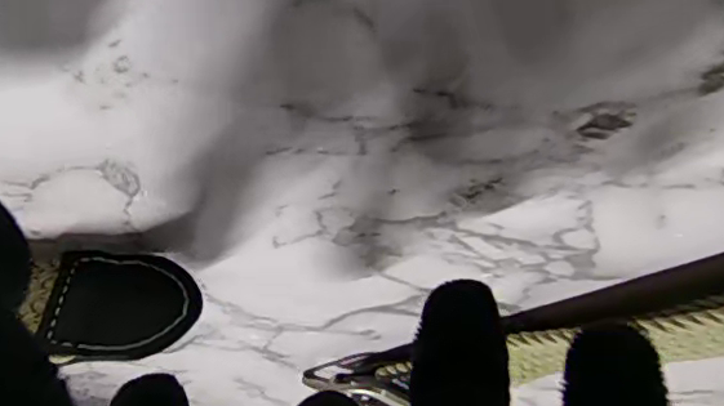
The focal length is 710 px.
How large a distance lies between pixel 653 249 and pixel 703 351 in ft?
0.128

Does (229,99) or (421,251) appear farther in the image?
(421,251)

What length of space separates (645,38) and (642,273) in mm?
104

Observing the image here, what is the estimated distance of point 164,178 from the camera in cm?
15.3

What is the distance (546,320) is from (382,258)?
0.072 m

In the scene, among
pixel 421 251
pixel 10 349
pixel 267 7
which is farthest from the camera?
pixel 421 251

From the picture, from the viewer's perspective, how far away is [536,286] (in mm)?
214

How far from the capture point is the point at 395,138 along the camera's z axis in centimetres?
14.4

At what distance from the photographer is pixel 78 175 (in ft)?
0.491

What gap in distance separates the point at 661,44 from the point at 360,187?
0.066 m

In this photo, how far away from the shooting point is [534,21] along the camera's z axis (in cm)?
11.7

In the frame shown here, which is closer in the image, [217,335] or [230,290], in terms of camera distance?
[230,290]

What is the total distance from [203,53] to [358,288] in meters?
0.108

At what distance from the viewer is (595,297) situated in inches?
8.69

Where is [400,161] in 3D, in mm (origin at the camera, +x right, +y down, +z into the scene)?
(8, -9, 151)

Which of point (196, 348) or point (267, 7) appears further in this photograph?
point (196, 348)

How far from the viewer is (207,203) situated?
0.534 ft

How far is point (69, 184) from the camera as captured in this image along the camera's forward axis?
0.153m

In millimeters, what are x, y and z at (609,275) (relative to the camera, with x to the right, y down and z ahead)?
(69, 21, 208)

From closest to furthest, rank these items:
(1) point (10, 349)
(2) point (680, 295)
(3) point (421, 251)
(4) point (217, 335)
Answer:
(1) point (10, 349) < (3) point (421, 251) < (2) point (680, 295) < (4) point (217, 335)

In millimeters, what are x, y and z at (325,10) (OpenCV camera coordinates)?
(-6, -30, 112)

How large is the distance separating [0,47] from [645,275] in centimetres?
17.7

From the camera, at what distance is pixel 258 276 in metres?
0.201
